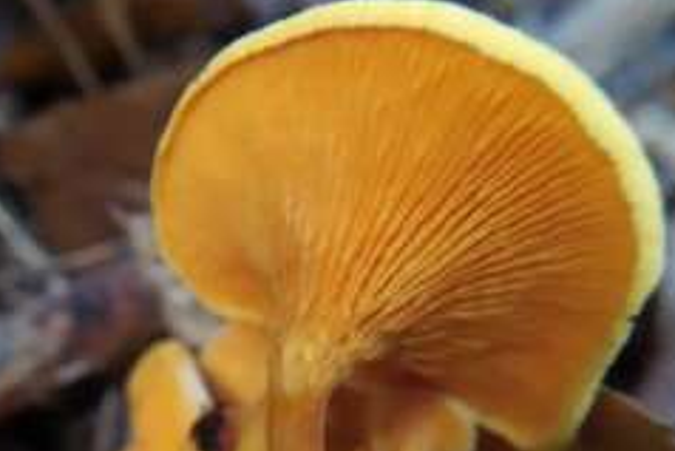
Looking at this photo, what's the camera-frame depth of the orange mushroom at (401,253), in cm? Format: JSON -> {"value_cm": 9.7}
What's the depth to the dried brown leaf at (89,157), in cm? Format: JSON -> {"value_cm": 14.0}
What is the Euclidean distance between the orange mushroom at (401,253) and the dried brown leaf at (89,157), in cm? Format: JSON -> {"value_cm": 5.1}
